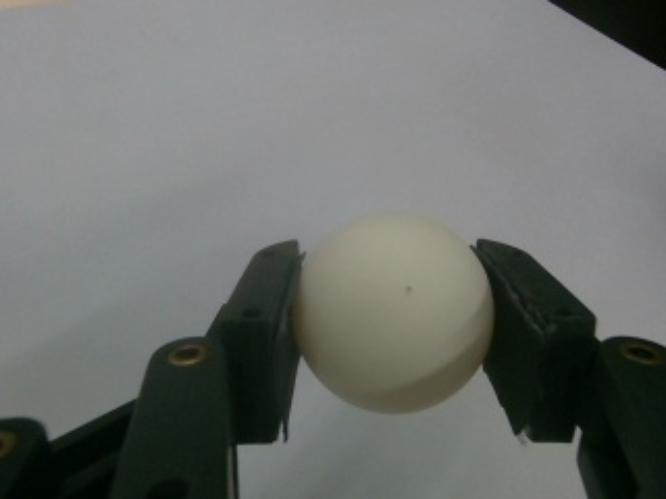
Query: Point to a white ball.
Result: 392,314
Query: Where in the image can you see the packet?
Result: Packet not found.
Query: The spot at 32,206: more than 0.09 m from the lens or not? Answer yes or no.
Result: Yes.
